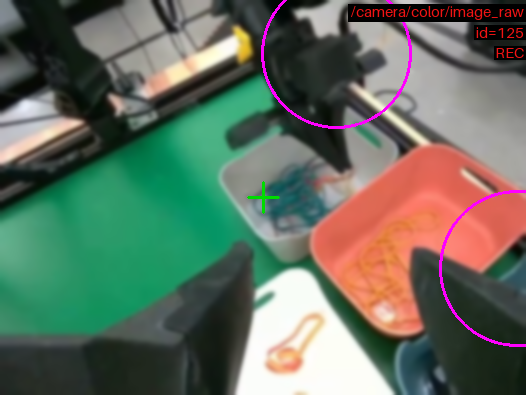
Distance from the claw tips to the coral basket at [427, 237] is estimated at 354 millimetres.
